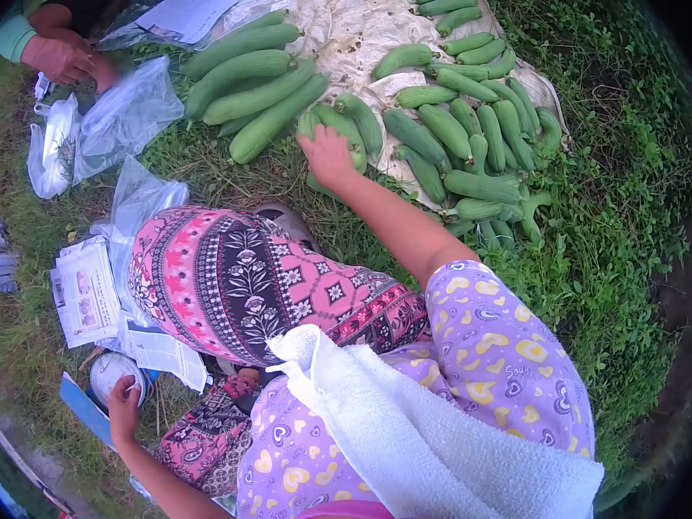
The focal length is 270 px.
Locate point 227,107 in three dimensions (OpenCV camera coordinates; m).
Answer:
(-0.241, -0.316, 0.445)

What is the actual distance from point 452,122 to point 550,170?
0.389 m

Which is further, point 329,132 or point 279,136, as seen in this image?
point 279,136

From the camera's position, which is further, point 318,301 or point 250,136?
point 250,136

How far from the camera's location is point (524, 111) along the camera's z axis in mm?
496

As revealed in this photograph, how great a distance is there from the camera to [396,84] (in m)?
0.529

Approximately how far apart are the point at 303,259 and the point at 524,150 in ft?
2.061

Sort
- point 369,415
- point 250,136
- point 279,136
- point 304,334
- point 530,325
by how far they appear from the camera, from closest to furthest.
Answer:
point 369,415 → point 530,325 → point 304,334 → point 250,136 → point 279,136

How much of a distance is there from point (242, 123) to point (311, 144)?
0.692 feet

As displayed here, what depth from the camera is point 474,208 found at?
21.29 inches

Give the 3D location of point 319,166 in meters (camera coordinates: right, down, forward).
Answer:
(-0.044, -0.163, 0.442)

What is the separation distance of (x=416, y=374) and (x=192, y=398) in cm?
75.8

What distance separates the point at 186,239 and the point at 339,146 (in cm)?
33.8

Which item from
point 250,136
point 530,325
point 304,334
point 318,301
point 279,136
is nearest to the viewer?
point 530,325

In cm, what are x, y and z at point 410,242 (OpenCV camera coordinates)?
(8.5, -2.3, 34.0)

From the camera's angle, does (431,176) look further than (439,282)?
Yes

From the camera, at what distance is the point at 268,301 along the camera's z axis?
0.212 m

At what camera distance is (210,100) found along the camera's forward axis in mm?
441

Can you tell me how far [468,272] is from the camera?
25.9 cm

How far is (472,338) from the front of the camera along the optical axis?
0.181 meters

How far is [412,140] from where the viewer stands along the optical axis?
51.8 cm

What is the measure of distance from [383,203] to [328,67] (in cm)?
40.3

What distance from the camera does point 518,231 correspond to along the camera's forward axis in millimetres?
695
